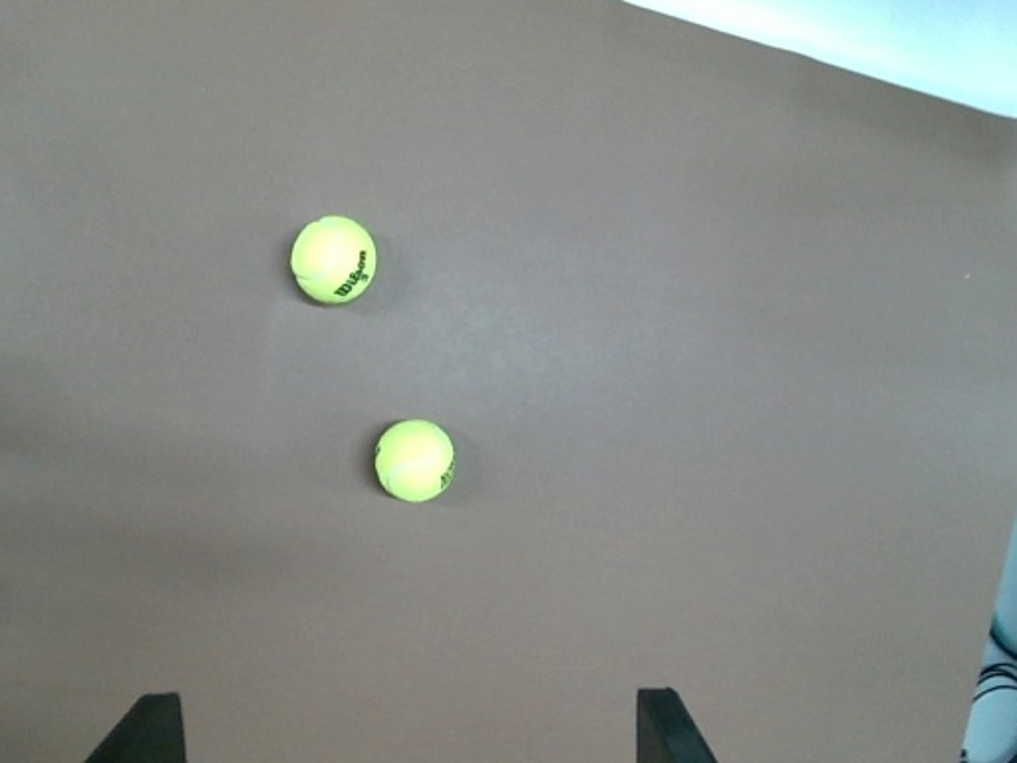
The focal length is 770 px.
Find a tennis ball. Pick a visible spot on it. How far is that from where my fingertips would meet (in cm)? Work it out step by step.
Where the fingertips would meet: pixel (410, 704), depth ≈ 16.4 cm
Tennis ball: pixel (334, 253), depth ≈ 59.6 cm
Ahead = object depth - fingertip depth = 59.6 - 16.4 = 43.2 cm
Right of the fingertips ≈ -8.7 cm
Down from the fingertips ≈ -19.2 cm
Total distance = sqrt(ahead^2 + right^2 + down^2) = sqrt(43.2^2 + (-8.7)^2 + (-19.2)^2) = 48.1 cm
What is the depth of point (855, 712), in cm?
77.1
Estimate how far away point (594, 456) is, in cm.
70.6
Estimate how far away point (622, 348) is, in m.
0.703
